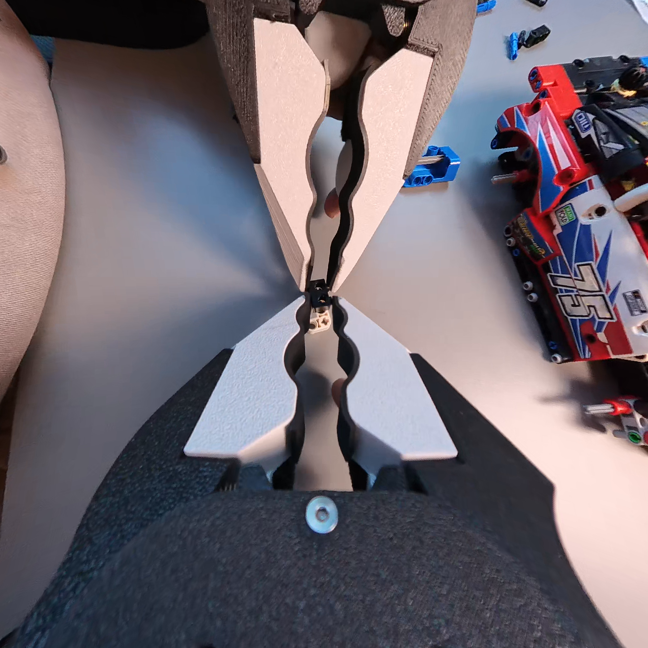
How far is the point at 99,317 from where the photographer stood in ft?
0.526

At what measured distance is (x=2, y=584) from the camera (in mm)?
128

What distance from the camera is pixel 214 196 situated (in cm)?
18.4

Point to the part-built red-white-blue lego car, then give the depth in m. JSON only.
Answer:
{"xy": [578, 245], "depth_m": 0.152}

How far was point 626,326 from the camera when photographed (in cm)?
13.8

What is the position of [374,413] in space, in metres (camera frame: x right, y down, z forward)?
(0.014, 0.024, 0.073)

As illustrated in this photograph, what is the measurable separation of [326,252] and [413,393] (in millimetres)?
123

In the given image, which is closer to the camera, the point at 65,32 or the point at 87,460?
the point at 87,460

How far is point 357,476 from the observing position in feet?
0.488

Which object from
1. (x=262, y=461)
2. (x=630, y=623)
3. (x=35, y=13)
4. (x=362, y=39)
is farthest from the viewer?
(x=35, y=13)

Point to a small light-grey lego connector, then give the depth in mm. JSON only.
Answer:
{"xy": [320, 324], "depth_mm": 159}

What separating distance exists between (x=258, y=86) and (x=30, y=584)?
0.786 feet

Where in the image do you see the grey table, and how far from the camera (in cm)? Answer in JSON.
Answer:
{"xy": [158, 210], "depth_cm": 17.9}

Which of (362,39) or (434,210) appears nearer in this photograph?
(362,39)

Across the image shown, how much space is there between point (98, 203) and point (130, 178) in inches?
1.04

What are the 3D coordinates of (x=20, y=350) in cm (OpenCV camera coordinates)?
(-15.7, 1.4, 14.1)

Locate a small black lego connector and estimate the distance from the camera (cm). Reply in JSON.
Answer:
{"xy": [318, 293], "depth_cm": 14.7}

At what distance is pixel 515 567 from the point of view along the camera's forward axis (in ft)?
0.142

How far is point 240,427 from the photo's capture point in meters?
0.069

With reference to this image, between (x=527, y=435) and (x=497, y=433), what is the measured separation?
0.409 ft

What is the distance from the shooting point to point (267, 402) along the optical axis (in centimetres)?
7.6
